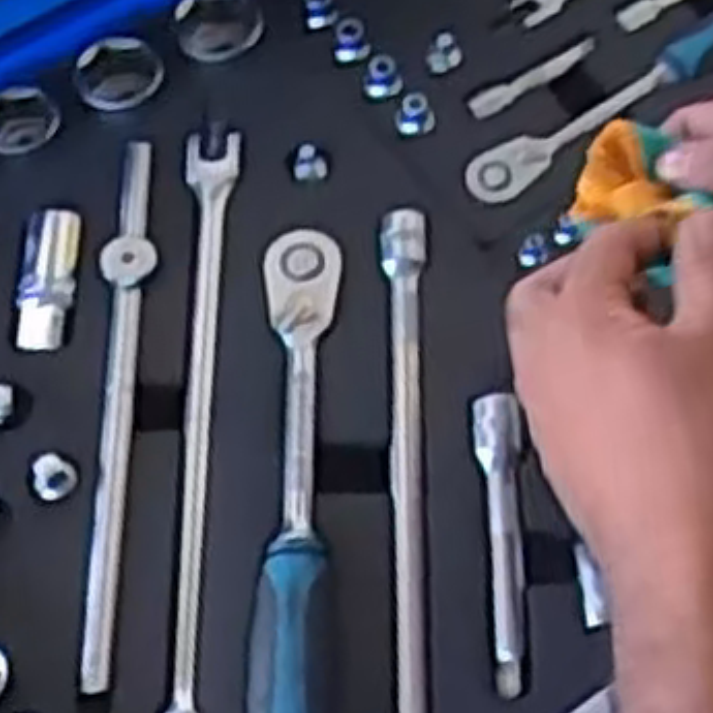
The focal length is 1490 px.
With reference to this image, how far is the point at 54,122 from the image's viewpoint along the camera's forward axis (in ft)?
2.218

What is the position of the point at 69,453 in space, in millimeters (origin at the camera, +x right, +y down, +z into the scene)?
(-115, 39, 603)

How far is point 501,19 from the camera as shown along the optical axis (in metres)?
0.727

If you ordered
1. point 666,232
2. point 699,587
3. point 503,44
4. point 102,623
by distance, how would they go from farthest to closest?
point 503,44, point 102,623, point 666,232, point 699,587

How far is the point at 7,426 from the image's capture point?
1.989ft

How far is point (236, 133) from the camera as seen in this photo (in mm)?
679

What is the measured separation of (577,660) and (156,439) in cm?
19.0

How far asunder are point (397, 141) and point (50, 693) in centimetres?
28.8

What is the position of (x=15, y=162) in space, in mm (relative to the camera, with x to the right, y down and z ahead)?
(-149, -85, 658)

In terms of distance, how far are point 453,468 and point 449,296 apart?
8.1cm

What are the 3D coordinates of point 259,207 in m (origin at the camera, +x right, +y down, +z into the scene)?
(-0.043, -0.066, 0.663)

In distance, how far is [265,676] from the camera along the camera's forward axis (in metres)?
0.549

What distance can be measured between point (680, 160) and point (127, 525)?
25.7 cm

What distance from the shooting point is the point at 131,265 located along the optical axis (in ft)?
2.096

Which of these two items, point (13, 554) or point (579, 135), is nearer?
point (13, 554)

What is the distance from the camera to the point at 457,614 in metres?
0.578

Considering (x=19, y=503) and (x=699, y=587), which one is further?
(x=19, y=503)

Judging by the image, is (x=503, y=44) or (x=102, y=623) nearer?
(x=102, y=623)

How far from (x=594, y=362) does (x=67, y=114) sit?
311mm

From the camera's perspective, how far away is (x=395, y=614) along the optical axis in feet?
1.888

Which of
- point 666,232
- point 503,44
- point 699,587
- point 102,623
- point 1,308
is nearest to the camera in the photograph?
point 699,587

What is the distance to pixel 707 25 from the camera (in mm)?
712
